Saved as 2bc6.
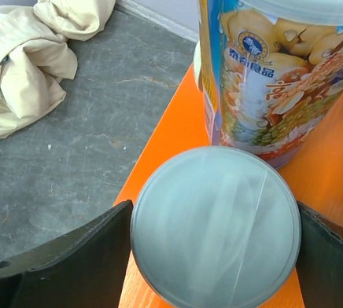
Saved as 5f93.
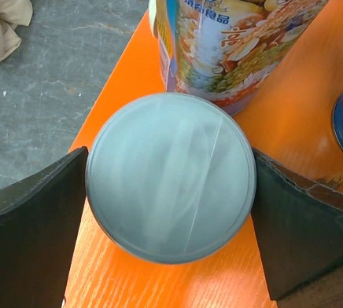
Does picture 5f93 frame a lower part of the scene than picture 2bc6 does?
Yes
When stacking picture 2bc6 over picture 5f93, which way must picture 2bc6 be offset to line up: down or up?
Up
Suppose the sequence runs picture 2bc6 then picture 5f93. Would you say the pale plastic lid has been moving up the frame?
Yes
